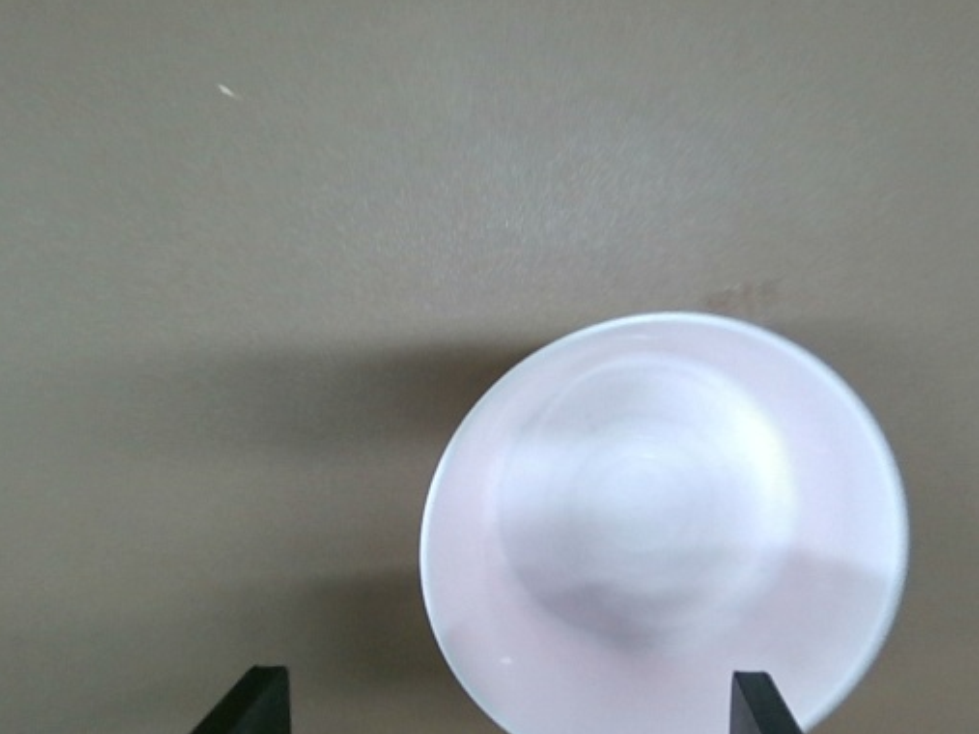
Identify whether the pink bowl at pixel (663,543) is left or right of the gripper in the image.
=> right
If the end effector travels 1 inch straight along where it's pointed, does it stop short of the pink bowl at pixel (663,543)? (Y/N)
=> Y
